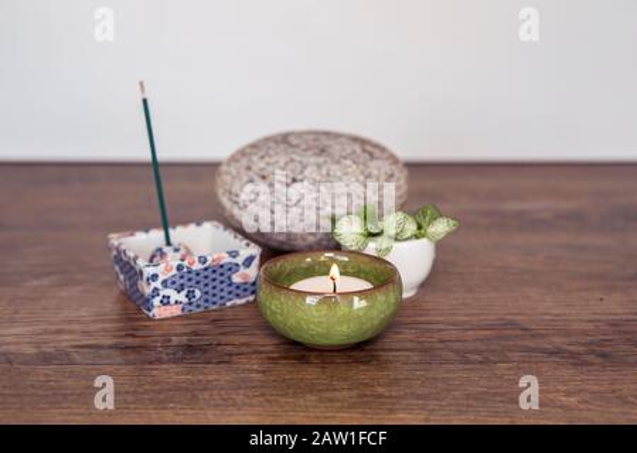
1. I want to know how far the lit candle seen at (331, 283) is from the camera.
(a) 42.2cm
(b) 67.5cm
b
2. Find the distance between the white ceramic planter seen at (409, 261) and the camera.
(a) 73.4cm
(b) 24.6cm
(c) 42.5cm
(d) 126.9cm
a
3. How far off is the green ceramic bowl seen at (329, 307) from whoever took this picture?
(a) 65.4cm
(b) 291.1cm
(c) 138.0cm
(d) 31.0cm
a
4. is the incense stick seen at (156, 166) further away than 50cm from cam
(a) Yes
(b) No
a
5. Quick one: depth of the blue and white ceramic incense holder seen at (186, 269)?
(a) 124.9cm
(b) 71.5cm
b
